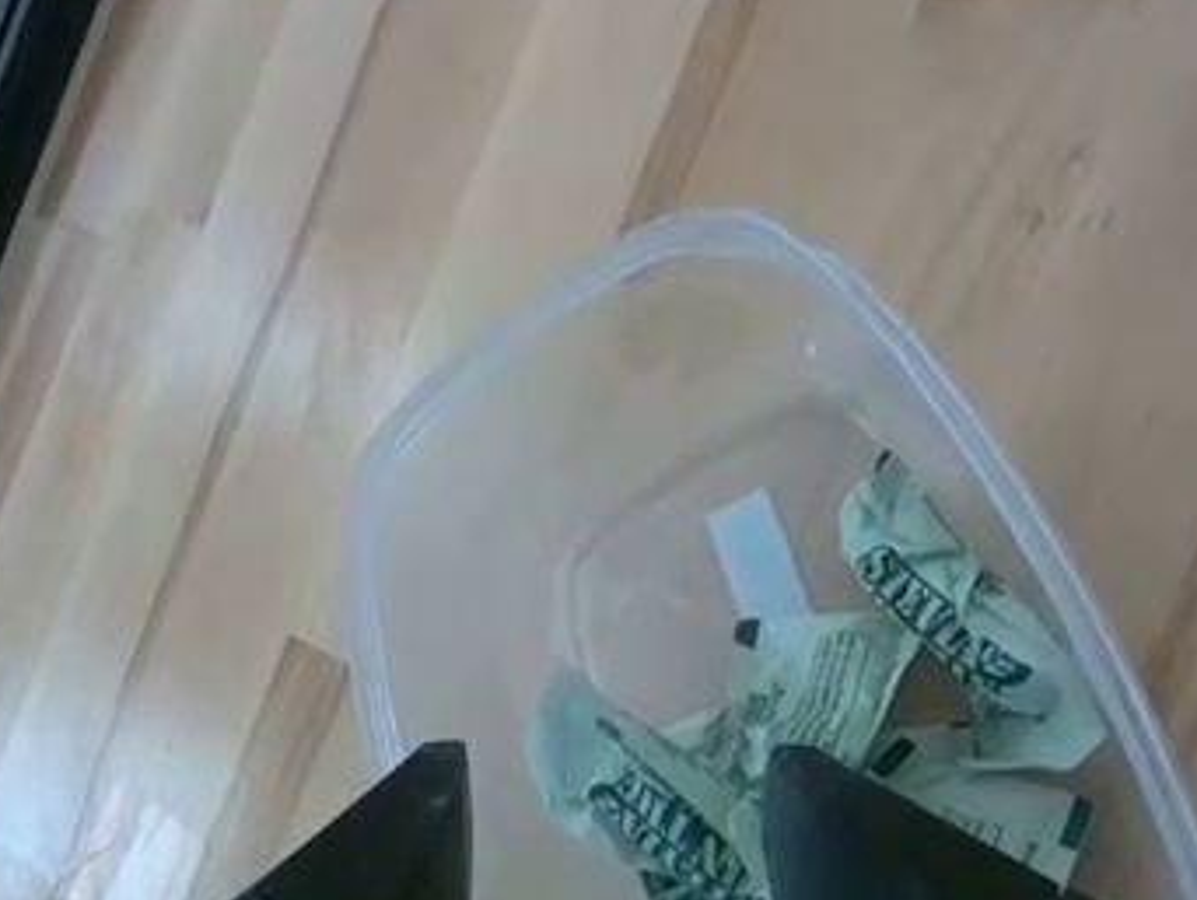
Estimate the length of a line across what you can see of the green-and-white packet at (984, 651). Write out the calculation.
Real size ≈ 5.2 cm
Edges: (879, 467), (1050, 768)
Apparent size = sqrt((1050 - 879)^2 + (768 - 467)^2) = 346 px
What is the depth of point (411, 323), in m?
0.251
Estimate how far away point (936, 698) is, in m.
0.164
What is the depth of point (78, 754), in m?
0.289
